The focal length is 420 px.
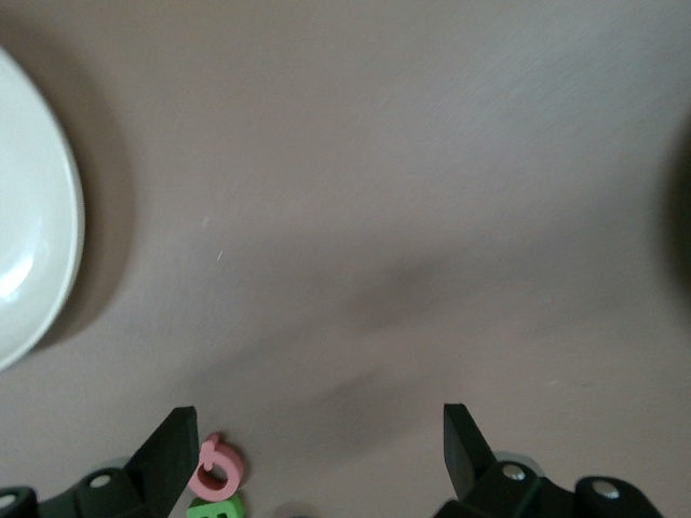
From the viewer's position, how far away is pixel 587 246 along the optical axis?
215 millimetres

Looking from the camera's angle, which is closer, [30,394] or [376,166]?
[376,166]

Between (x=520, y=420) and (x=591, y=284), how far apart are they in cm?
8.4

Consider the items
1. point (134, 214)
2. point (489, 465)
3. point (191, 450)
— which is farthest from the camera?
point (134, 214)

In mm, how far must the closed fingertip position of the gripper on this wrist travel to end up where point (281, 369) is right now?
82

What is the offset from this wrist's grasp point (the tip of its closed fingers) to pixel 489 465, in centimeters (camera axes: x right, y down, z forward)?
(4.9, -0.5, -5.3)

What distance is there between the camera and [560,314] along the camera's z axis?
0.221 metres

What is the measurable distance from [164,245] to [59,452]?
6.12 inches

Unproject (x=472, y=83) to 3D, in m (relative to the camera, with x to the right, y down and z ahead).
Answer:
(0.063, -0.089, 0.210)

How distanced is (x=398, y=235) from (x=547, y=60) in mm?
113

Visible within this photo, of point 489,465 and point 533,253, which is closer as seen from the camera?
point 489,465

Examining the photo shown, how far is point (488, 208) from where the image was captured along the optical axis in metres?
0.217

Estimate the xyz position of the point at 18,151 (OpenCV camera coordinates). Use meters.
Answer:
(-0.180, -0.060, 0.226)

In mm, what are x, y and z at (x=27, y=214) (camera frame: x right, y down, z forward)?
(-179, -26, 231)

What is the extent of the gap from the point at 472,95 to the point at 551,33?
0.153 ft

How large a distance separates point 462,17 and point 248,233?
15.6 centimetres

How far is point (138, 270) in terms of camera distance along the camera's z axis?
241mm

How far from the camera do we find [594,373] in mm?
224

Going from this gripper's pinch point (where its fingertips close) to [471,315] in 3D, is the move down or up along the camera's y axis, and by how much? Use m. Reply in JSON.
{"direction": "up", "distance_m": 0.030}

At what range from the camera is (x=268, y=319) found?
238mm

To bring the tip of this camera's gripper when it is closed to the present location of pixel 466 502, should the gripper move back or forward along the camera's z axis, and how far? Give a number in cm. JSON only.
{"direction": "back", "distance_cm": 7.5}

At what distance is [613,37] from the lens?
0.200 m

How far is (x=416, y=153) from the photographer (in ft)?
0.712

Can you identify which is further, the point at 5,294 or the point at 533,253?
the point at 5,294

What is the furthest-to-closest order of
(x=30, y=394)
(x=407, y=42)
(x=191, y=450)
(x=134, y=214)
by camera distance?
(x=30, y=394)
(x=134, y=214)
(x=407, y=42)
(x=191, y=450)

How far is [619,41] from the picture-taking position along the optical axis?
200 millimetres

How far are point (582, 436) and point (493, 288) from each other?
98 millimetres
